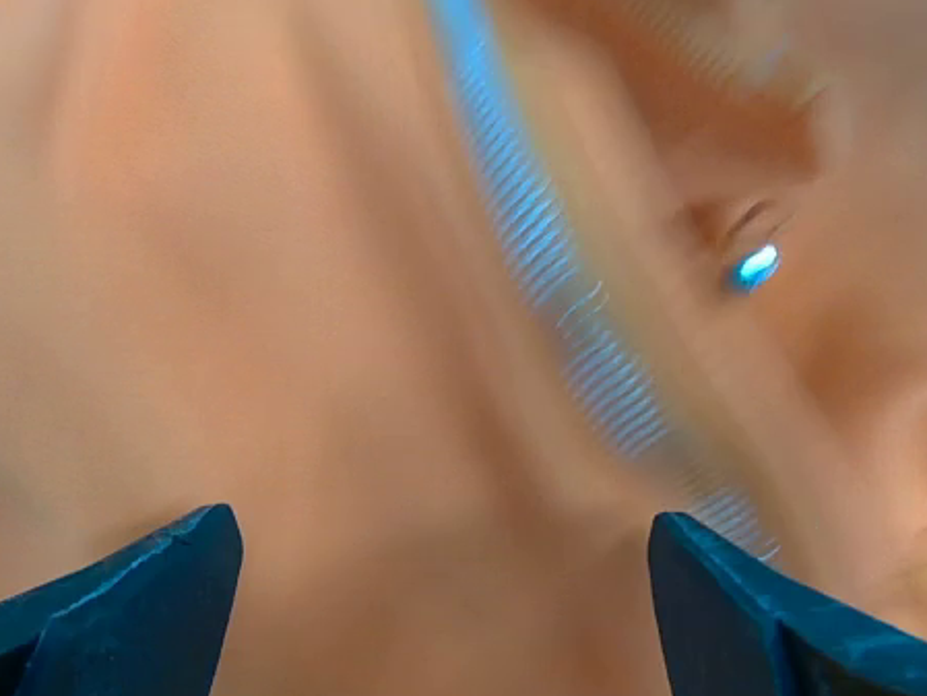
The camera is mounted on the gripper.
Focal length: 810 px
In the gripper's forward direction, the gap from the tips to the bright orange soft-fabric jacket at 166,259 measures 5 cm.
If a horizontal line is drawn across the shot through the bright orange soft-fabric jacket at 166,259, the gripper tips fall below it.
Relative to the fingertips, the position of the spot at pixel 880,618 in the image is lower.
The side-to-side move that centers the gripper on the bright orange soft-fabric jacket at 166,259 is 6 cm to the left.
